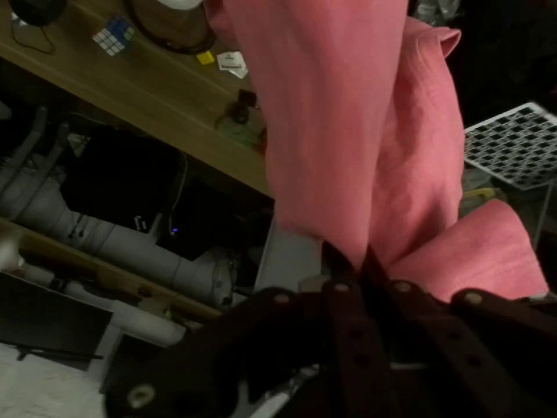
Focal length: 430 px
Check whether the spot at pixel (124, 367) lies at a greater depth than the spot at pixel (305, 94). Yes or no?

Yes.

Now find how far the spot at pixel (68, 54) is from the spot at pixel (109, 62).

Around 11.4 cm.

The spot at pixel (467, 285) is how far from the camera?

Around 16.8 cm.

From the camera's point of view, is the spot at pixel (68, 54) or the spot at pixel (2, 74) farther away?

The spot at pixel (2, 74).

Distance from camera: which is greater, the spot at pixel (112, 367) or the spot at pixel (109, 62)?

The spot at pixel (112, 367).

Distance, the spot at pixel (112, 367) to the spot at pixel (2, 74)?

Around 173.4 cm.

